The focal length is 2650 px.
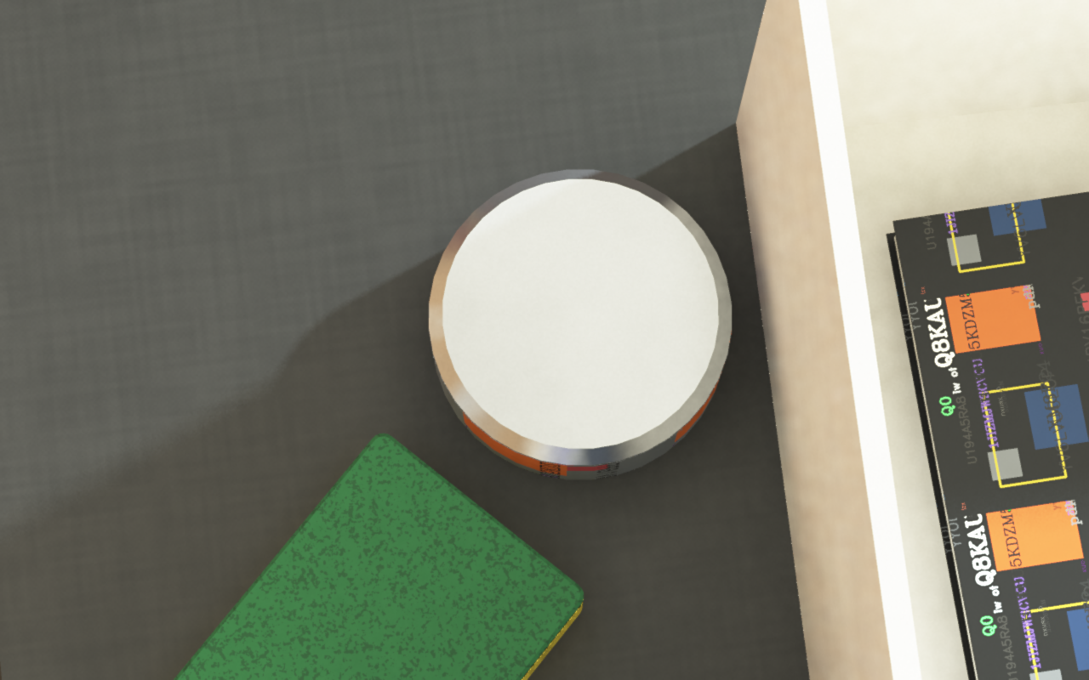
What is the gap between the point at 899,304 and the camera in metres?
0.77

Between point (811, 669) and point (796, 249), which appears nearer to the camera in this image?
point (796, 249)

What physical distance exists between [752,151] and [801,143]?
10.9 centimetres

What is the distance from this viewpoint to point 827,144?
1.992 feet

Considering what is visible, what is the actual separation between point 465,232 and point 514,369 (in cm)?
4.2

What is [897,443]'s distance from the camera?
762 mm

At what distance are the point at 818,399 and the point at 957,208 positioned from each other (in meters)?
0.14

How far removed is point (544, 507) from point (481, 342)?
57 millimetres

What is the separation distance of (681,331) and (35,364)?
0.622ft

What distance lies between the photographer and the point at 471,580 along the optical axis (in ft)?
2.39

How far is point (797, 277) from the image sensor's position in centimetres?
67.6

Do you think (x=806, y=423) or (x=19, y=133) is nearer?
(x=806, y=423)

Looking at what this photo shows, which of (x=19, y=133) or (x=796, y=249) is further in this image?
(x=19, y=133)

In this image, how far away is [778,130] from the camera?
683mm

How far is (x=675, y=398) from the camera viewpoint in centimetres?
73.2

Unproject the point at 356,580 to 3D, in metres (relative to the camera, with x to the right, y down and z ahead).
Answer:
(-0.052, 0.066, 0.728)

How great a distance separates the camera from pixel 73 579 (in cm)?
75.7

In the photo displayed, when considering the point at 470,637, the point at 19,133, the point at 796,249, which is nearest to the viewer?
the point at 796,249

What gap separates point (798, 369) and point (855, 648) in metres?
0.09

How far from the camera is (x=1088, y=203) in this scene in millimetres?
760

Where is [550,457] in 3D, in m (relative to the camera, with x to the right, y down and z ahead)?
(0.002, 0.033, 0.732)

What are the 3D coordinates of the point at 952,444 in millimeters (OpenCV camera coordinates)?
(115, 29, 746)

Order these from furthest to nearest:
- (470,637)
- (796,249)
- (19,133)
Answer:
(19,133) > (470,637) > (796,249)
